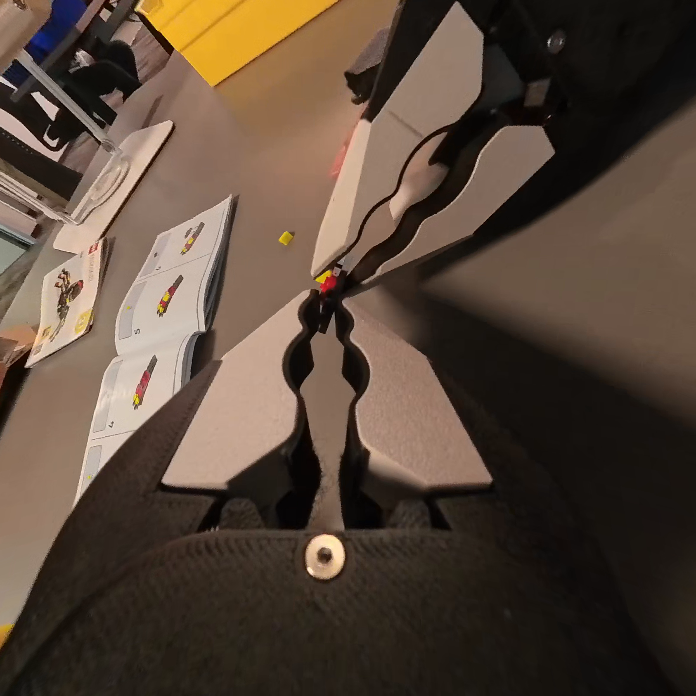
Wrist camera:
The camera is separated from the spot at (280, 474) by 0.070 meters.
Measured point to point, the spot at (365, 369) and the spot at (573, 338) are 0.090 meters apart.
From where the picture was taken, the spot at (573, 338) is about 0.134 meters away.
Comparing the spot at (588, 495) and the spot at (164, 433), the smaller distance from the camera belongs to the spot at (164, 433).
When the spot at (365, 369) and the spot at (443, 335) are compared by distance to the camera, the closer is the spot at (365, 369).
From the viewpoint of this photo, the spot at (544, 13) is 0.102 meters away.
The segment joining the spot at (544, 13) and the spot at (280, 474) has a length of 0.155 meters.
